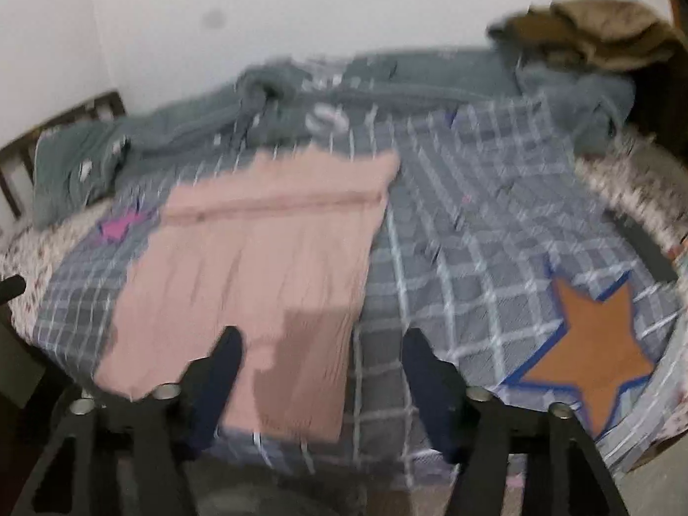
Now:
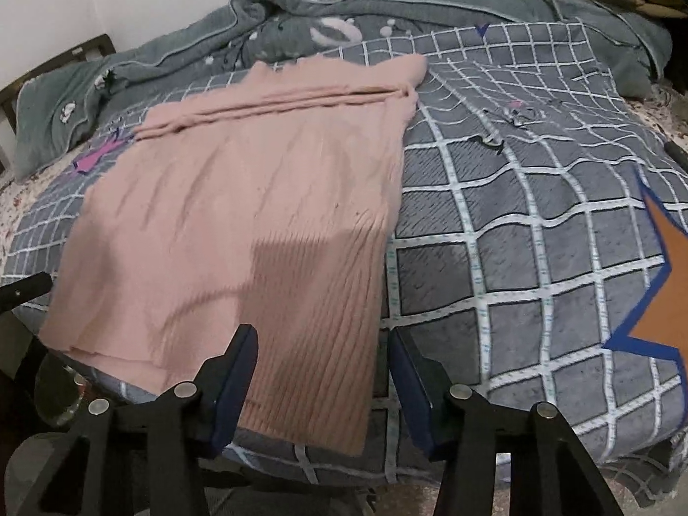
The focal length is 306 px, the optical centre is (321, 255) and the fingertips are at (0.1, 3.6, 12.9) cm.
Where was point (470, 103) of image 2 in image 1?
[424, 210]
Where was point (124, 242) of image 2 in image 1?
[174, 320]
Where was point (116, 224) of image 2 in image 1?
[165, 303]
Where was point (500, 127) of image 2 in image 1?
[441, 235]
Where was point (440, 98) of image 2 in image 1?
[406, 200]
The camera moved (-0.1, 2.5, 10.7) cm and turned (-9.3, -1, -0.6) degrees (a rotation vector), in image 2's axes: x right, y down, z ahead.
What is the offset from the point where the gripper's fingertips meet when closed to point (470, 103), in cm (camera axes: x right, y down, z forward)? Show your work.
In image 1: (424, 210)
Lens distortion: too large to triangulate
Estimated depth: about 23.2 cm
Right of the camera: about 13.7 cm
Down from the camera: about -14.0 cm
Offset = (right, down, depth) - fingertips = (13.7, -14.0, 23.2) - (0.1, 3.6, 12.9) = (13.6, -17.6, 10.3) cm
If I closed now, would that point be between the fingertips? no
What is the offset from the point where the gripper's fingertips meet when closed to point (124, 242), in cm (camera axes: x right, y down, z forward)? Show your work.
In image 1: (174, 320)
Lens distortion: too large to triangulate
Estimated depth: about 19.8 cm
Right of the camera: about -15.1 cm
Down from the camera: about -1.0 cm
Offset = (right, down, depth) - fingertips = (-15.1, -1.0, 19.8) - (0.1, 3.6, 12.9) = (-15.2, -4.6, 6.9) cm
If I closed now, would that point be between the fingertips? no
